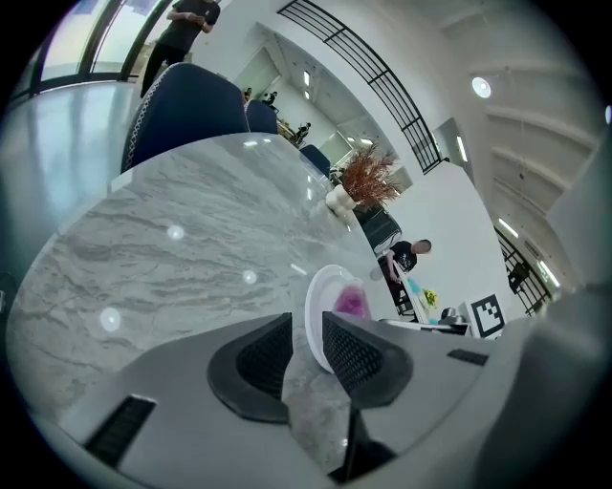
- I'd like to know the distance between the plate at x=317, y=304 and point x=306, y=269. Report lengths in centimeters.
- About 5.2 cm apart.
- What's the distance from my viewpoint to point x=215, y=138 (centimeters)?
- 22.8 cm or so.
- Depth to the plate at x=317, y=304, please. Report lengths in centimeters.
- The camera is 17.3 cm from the plate at x=317, y=304.
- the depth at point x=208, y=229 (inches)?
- Close to 5.0 in.
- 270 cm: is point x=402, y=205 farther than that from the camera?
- yes
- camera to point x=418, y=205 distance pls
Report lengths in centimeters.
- 320.9 cm from the camera.
